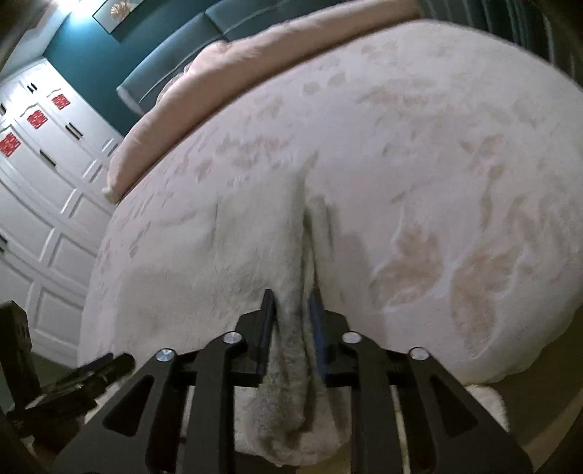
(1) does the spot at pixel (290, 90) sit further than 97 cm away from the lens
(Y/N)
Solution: N.
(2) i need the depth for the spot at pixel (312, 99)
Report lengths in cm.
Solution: 39.4 cm.
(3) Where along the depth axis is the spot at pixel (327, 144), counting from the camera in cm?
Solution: 28.8 cm.
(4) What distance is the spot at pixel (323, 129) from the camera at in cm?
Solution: 31.3 cm.
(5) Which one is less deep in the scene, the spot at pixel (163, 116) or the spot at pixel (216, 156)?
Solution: The spot at pixel (216, 156).
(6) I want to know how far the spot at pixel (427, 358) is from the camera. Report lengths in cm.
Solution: 6.1 cm.
